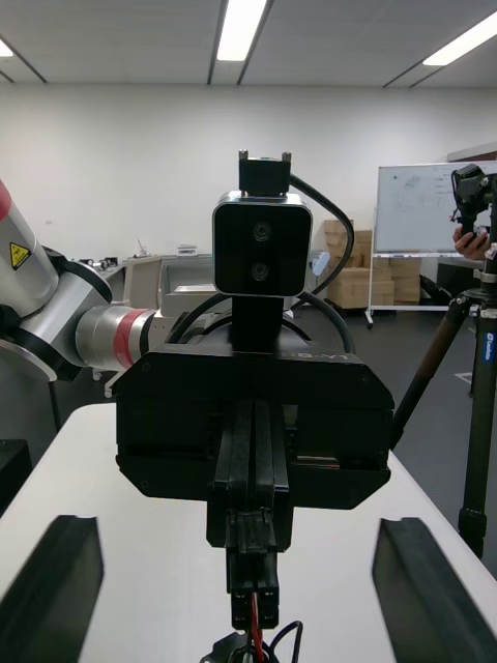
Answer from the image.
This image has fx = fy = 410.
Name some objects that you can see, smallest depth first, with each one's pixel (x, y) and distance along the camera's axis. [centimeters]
1. black camera tripod: [474, 191]; 89.5 cm
2. whiteboard: [416, 204]; 435.9 cm
3. cardboard box: [378, 263]; 479.8 cm
4. cardboard box: [354, 293]; 486.1 cm
5. cardboard box: [408, 289]; 489.9 cm

